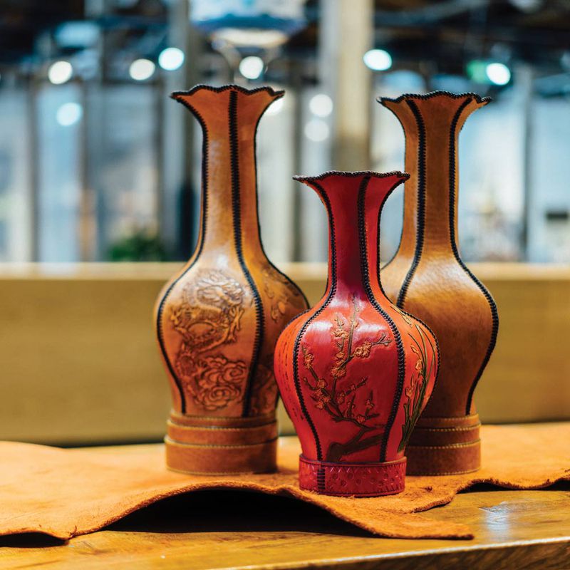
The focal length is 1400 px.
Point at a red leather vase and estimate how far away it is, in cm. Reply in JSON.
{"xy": [354, 354], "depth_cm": 123.3}
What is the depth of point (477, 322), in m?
1.384
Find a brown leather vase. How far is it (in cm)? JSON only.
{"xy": [224, 302], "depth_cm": 138.8}
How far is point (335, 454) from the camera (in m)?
1.261
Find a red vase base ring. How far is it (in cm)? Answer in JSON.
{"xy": [351, 478], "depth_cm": 126.1}
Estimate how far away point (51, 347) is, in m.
1.780
